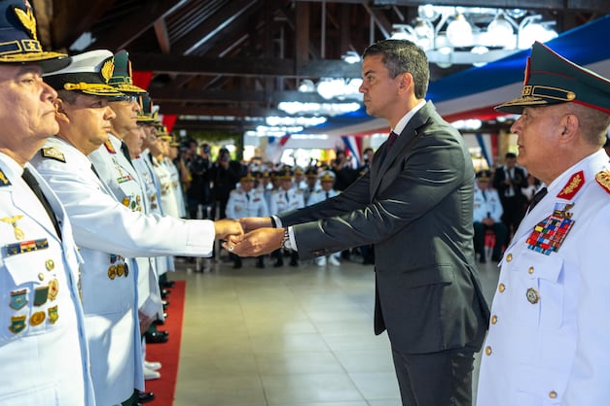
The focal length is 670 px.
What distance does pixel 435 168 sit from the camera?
7.40 ft

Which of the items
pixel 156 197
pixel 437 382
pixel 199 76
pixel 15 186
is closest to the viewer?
pixel 15 186

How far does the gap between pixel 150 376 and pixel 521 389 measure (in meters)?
3.43

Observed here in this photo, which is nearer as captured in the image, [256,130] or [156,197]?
[156,197]

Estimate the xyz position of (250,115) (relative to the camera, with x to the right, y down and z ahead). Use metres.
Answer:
(-1.93, -3.12, 23.67)

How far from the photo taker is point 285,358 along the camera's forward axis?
16.6 ft

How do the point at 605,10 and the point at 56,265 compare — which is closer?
the point at 56,265

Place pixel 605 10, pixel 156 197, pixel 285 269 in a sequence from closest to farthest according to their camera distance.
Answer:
1. pixel 156 197
2. pixel 605 10
3. pixel 285 269

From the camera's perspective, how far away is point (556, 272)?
5.03ft

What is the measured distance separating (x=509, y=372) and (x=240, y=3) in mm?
13858

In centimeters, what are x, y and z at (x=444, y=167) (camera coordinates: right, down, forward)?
(47, -12, 226)

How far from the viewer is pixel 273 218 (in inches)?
111

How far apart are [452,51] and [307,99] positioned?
36.7ft

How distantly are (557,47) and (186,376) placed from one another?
174 inches

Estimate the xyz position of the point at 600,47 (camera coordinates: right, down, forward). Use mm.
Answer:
(2477, -1307, 5564)

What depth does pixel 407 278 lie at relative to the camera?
2.27 metres

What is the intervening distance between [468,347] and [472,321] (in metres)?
0.09

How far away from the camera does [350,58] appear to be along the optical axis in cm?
1045

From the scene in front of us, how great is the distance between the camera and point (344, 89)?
10.6 m

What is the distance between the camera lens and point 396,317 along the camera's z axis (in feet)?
7.50

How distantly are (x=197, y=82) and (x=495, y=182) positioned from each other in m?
15.8

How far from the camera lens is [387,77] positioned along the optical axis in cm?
238

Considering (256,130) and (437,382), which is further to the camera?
(256,130)
